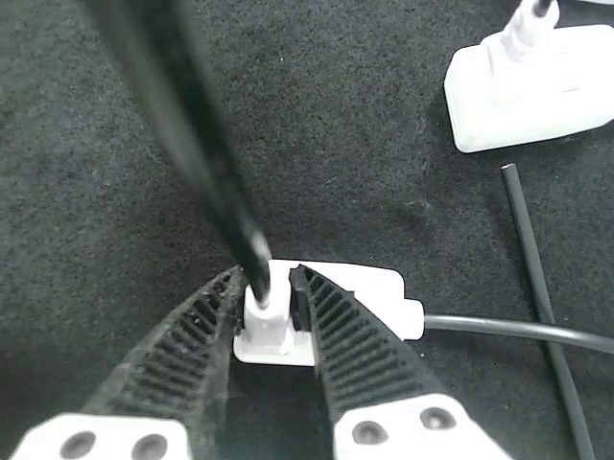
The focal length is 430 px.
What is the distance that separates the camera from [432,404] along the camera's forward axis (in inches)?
3.12

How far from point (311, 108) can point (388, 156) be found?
31 millimetres

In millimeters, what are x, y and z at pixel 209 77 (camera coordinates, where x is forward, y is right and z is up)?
(146, -31, 49)

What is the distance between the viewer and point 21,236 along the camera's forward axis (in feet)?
0.460

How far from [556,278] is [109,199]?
0.491ft

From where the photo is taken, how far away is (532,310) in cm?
14.5

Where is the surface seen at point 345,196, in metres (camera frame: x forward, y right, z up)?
(0.145, 0.015, 0.009)

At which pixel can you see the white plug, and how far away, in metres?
[262, 322], 0.116 metres

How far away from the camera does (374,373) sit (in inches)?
3.53

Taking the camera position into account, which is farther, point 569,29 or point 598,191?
point 598,191

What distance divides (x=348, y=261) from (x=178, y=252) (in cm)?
5.6

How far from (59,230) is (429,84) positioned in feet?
0.431

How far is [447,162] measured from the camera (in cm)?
14.8

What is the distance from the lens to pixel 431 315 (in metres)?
0.141

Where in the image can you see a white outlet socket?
[361, 292]

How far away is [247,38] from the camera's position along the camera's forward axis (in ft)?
0.487

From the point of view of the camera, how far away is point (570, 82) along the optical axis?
0.127 meters
